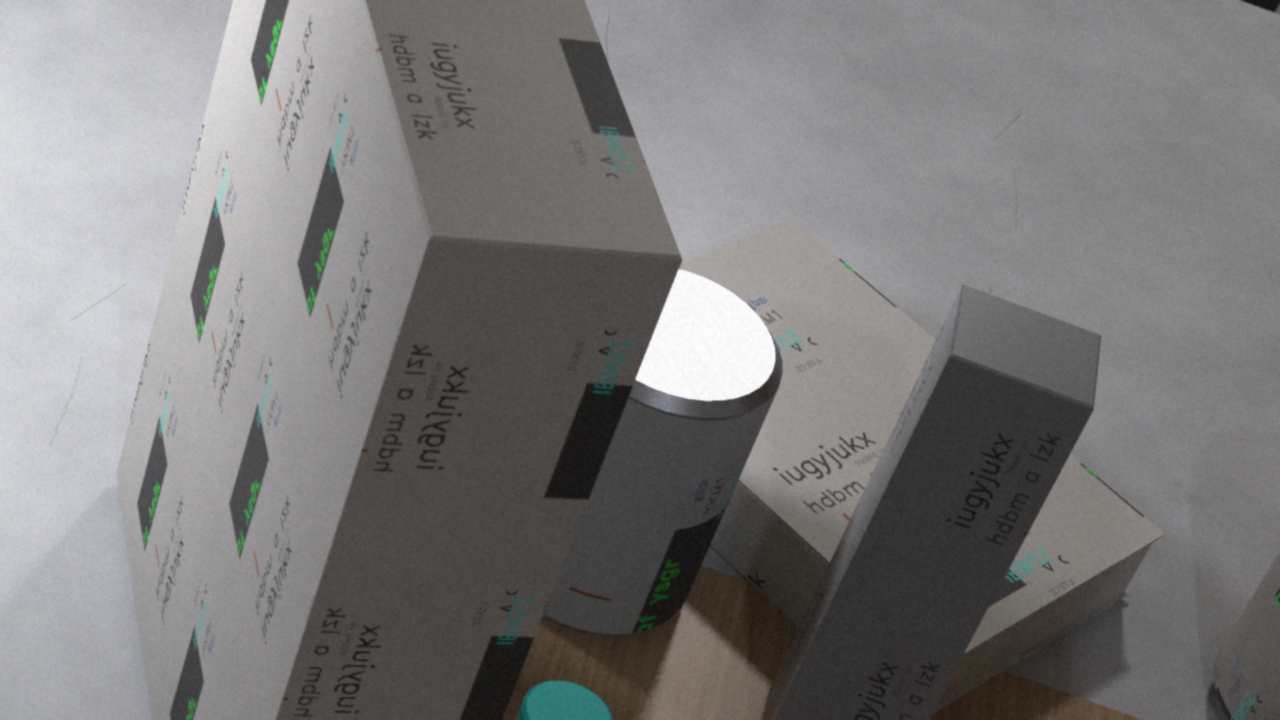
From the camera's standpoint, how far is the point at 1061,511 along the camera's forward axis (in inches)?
40.93

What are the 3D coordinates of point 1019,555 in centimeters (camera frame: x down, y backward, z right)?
(7.0, -101.3, 13.6)

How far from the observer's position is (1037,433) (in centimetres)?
83.8

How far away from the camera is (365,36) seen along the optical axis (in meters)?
0.700

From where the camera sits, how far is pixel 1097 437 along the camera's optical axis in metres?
1.140

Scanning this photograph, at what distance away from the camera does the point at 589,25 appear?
0.727 meters

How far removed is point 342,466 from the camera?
2.283ft

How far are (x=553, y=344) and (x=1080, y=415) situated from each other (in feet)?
0.720

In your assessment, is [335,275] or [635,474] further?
[635,474]

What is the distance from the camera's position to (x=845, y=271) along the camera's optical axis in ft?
3.654

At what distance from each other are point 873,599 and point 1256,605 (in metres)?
0.194

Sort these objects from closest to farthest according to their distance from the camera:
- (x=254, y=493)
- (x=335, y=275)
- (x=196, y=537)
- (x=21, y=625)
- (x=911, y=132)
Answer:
(x=335, y=275) → (x=254, y=493) → (x=196, y=537) → (x=21, y=625) → (x=911, y=132)

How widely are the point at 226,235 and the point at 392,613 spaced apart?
0.155 m

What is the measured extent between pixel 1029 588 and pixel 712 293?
0.536 feet

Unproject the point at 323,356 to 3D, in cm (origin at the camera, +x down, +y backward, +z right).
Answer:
(-0.1, -71.8, -8.0)

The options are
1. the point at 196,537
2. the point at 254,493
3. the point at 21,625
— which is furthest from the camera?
the point at 21,625

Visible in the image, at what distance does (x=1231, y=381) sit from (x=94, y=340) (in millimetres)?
483

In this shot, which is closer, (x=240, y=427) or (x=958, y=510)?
(x=240, y=427)

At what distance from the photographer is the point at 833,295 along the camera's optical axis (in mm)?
1099

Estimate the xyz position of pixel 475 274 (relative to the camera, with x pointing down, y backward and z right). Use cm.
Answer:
(-2.0, -65.1, -3.8)

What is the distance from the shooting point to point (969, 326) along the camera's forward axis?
33.11 inches

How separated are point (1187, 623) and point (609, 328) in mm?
462
